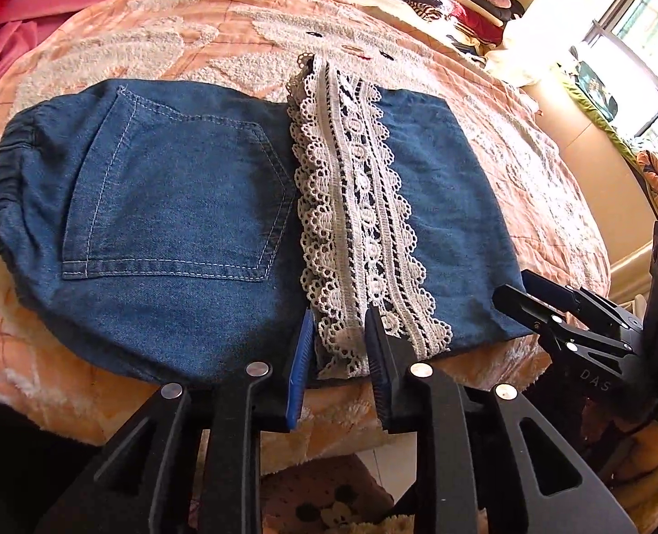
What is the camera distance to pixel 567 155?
1.163 meters

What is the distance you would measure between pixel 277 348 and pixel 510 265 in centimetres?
17.6

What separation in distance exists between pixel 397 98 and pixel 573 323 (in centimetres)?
29.6

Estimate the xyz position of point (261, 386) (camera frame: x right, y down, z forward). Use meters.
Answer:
(-0.019, 0.035, 0.075)

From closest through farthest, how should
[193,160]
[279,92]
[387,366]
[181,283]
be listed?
[387,366] → [181,283] → [193,160] → [279,92]

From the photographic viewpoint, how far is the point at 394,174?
17.1 cm

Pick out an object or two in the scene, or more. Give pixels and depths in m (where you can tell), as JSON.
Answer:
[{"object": "orange bedspread", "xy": [226, 35], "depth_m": 0.229}, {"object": "window", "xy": [657, 62]}]

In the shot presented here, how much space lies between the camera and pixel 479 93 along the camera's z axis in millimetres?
392

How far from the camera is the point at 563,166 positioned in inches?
16.05

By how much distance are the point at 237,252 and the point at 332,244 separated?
1.81 inches

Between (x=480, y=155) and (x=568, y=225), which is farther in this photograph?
(x=568, y=225)

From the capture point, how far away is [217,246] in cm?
11.9

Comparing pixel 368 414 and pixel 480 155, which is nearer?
pixel 368 414

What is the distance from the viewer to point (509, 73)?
3.821ft

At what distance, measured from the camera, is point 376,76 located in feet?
0.921

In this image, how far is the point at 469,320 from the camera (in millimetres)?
161

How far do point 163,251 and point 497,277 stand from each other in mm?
206

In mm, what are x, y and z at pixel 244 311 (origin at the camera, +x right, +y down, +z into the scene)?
(-37, 20, 118)
